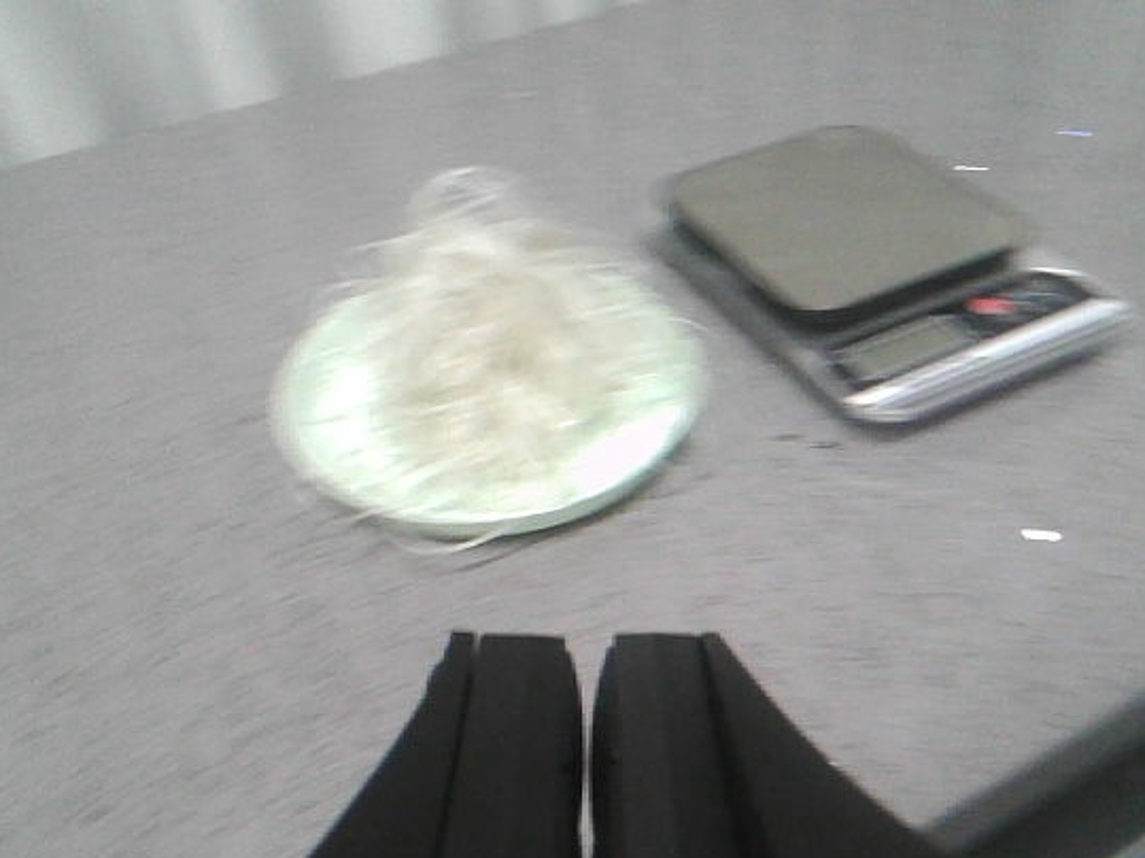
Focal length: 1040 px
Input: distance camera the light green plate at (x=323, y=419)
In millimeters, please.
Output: Close to 454 mm.
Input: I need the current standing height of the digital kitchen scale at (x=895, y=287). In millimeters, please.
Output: Its top is 38 mm up.
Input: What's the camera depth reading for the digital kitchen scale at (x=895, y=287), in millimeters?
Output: The depth is 464 mm.
